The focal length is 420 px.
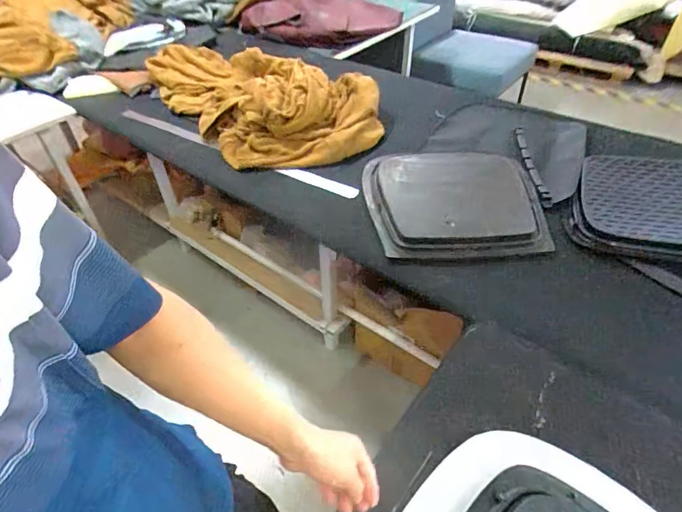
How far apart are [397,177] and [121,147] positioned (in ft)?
4.241

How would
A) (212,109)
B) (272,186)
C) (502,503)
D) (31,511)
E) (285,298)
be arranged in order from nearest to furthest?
1. (31,511)
2. (502,503)
3. (272,186)
4. (212,109)
5. (285,298)

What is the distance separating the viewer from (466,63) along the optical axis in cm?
221.6

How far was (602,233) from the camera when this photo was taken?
97.0cm

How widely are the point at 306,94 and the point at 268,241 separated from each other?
0.625 m

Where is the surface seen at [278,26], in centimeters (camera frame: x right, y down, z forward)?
(-29.2, -106.0, 195.2)

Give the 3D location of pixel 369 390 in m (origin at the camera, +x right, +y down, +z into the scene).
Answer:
(0.104, 0.507, 1.607)

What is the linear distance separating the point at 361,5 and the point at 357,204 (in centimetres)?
156.3

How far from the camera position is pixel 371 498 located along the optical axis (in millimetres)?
558

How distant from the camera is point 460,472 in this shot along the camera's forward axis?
2.117 ft

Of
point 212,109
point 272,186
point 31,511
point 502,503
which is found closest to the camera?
point 31,511

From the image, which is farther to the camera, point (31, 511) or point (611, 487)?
point (611, 487)

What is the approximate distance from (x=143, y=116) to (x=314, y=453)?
1437 mm

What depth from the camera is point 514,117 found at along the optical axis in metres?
1.390

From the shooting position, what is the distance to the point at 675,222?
95.0 centimetres

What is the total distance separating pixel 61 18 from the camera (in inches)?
64.82

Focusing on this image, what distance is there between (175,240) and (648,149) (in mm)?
1766

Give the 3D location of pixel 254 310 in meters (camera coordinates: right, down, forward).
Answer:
(-0.367, 0.231, 1.778)

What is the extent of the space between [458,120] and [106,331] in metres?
1.401

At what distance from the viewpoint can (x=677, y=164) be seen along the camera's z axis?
1.104m

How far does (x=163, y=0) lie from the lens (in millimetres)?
2103

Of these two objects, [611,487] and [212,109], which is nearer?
[611,487]

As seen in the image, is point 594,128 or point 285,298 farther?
point 285,298
